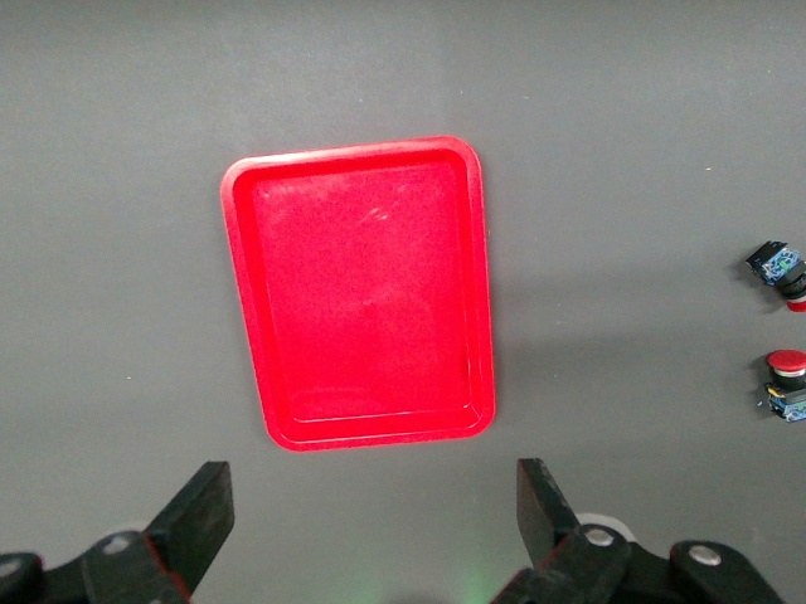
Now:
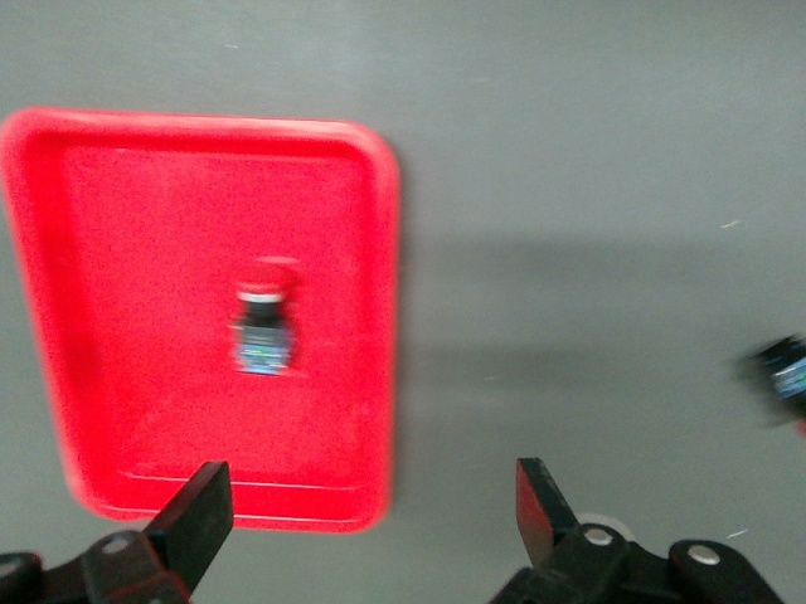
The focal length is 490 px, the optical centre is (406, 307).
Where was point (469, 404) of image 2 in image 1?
[545, 327]
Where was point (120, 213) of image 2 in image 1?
[289, 222]
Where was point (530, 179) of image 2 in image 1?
[568, 158]
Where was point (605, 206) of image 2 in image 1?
[621, 169]
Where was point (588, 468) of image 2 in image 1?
[640, 366]
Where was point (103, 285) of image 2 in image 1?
[278, 275]
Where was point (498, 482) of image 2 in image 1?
[573, 387]
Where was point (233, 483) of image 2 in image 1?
[376, 416]
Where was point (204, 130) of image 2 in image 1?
[351, 155]
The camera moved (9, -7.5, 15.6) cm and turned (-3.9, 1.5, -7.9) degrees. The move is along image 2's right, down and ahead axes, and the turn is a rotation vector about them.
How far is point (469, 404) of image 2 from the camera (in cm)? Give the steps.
In image 1: (545, 327)
Lens distortion: small
Without the rotation = (545, 327) rotated by (3.9, -1.5, 7.9) degrees = (529, 312)
Disparity in y = 312 - 404 = -92 px
Pixels from centre = 312 - 307 = 5 px
Depth = (focal length * move down - pixels from centre * move ahead) / disparity = (490 * (-7.5) - 5 * 15.6) / (-92) = (-3675 - 78) / (-92) = -3753 / (-92) = 40.8 cm
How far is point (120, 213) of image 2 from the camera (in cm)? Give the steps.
In image 1: (289, 222)
Lens distortion: small
Without the rotation = (289, 222) rotated by (3.9, -1.5, 7.9) degrees = (289, 170)
Disparity in x = 289 - 120 = 169 px
Pixels from centre = 289 - 406 = -117 px
Depth = (focal length * move right - pixels from centre * move ahead) / disparity = (490 * 9 - (-117) * 15.6) / 169 = (4410 - (-1825.2)) / 169 = 6235.2 / 169 = 36.9 cm
